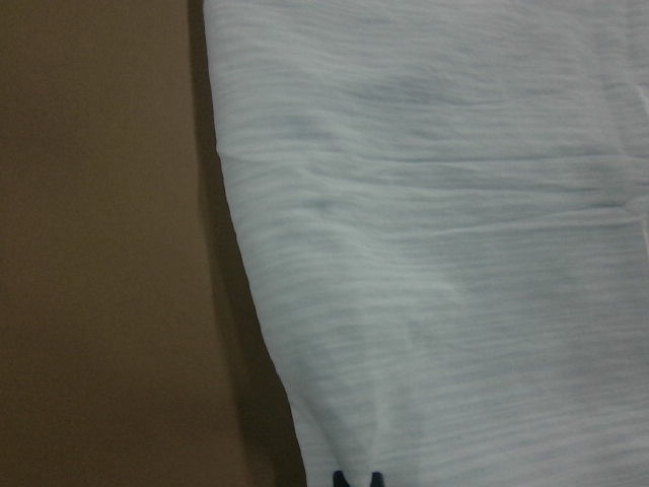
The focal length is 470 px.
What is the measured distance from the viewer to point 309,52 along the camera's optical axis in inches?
7.53

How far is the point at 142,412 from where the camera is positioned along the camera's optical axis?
0.16 meters

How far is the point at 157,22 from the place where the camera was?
0.18m

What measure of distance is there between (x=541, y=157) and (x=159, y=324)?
0.17m

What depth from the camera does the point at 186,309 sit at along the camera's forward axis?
0.546 ft

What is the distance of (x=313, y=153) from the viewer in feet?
0.59

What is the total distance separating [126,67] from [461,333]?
0.16m

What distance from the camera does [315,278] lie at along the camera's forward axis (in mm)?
162

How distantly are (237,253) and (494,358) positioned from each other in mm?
108

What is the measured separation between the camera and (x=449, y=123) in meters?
0.20

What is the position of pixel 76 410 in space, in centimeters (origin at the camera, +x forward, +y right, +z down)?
(15.3, -8.1, 5.3)

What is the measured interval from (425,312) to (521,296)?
4.6cm

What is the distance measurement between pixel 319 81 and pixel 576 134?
124mm

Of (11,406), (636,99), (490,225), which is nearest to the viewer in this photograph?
(11,406)

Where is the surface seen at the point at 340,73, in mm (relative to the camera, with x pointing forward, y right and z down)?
(193, 6, -71)

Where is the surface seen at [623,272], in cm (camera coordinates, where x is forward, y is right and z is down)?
(21.3, 13.5, 1.2)

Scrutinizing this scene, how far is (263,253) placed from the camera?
16.5cm

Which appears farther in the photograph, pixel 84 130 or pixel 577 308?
pixel 577 308

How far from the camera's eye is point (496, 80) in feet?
0.71

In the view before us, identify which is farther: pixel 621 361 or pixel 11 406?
pixel 621 361

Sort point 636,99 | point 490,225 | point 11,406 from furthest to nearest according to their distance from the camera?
1. point 636,99
2. point 490,225
3. point 11,406

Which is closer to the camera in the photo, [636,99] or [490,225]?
[490,225]

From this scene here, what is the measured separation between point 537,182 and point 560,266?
0.04 metres
